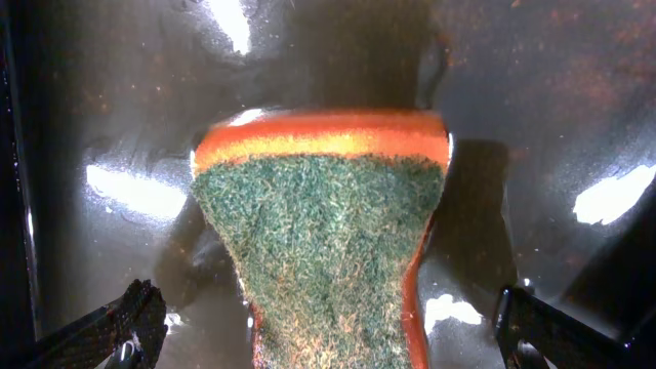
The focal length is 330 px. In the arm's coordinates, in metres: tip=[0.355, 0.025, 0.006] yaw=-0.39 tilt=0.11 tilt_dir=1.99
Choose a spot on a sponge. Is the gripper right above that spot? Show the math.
Sponge: at (318, 183)
Where the gripper would land: (326, 303)
Error right in the picture: about -0.002 m
Error up in the picture: about 0.038 m
Picture right, in the arm's axes = (cos(yaw), sin(yaw)) = (cos(-0.39), sin(-0.39)) = (0.925, -0.380)
Picture up, in the arm's axes = (-sin(yaw), cos(yaw)) = (0.380, 0.925)
Move = error right * picture right + error up * picture up = -0.002 * (0.925, -0.380) + 0.038 * (0.380, 0.925) = (0.013, 0.036) m
New position = tip + move = (0.355, 0.025) + (0.013, 0.036) = (0.368, 0.061) m
Length of the move = sqrt(0.013^2 + 0.036^2) = 0.038 m
Lined up (within 0.02 m)? 0.038 >= 0.02, so no
